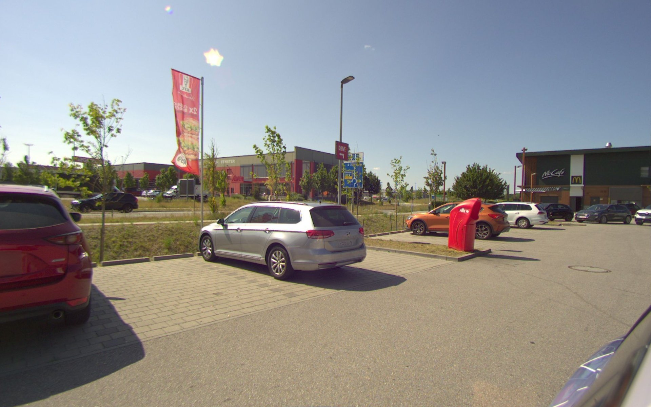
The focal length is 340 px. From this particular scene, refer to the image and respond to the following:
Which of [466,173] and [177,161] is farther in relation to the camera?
[466,173]

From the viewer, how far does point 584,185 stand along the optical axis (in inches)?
2048

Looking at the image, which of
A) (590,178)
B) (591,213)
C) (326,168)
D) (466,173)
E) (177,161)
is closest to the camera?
(177,161)

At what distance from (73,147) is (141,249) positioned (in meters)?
4.90

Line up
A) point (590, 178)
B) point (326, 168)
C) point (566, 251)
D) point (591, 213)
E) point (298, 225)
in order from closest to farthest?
point (298, 225), point (566, 251), point (591, 213), point (590, 178), point (326, 168)

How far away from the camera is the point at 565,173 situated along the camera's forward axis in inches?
2097

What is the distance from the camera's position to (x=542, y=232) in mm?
15922

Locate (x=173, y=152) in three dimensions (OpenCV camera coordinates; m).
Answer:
(-5.79, -1.80, 13.19)

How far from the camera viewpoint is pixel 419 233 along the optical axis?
1513 cm

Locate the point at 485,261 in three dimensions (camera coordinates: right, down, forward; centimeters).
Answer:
(408, 147, 834)

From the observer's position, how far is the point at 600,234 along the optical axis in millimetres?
15170

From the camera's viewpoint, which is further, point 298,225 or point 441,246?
point 441,246

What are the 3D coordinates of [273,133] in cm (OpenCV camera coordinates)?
(-220, -293, 1552)

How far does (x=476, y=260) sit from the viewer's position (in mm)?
8438

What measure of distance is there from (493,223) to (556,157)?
5185cm

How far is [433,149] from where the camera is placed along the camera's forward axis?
3121cm

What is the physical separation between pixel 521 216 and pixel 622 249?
29.7 ft

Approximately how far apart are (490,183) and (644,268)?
40.8 m

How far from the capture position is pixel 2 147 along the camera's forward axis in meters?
15.9

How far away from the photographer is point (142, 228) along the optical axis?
50.3ft

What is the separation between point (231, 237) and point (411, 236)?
9.02m

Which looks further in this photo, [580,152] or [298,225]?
[580,152]

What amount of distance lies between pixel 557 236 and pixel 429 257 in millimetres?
8856
